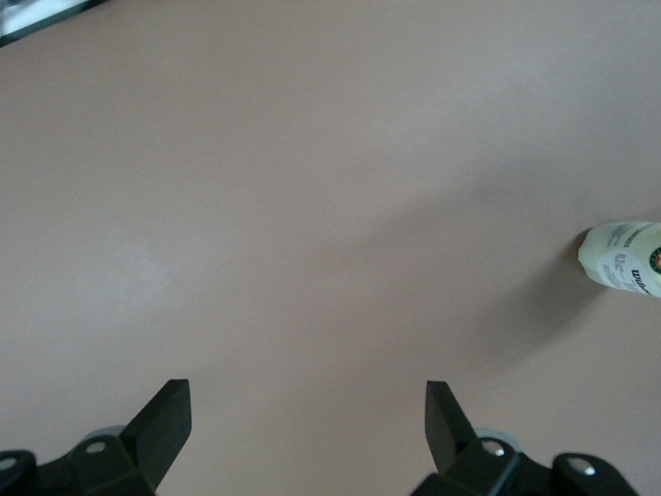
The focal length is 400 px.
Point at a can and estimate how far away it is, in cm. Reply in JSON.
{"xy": [624, 257], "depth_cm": 38.7}
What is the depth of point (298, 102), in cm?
42.5
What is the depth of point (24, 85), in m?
0.401
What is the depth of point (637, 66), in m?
0.453
